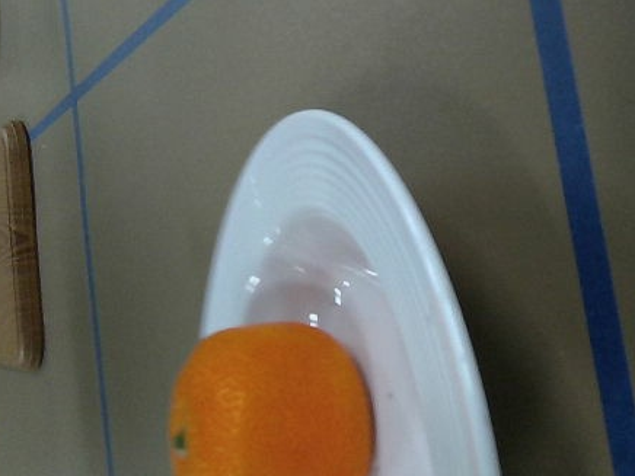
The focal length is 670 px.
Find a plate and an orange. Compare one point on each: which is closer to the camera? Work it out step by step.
Plate: at (326, 246), depth ≈ 21.2 cm
Orange: at (273, 425), depth ≈ 18.5 cm
Comparison: 18.5 < 21.2
Closer to the camera: orange
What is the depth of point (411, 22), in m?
0.231
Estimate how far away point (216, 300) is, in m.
0.277
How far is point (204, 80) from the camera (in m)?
0.342
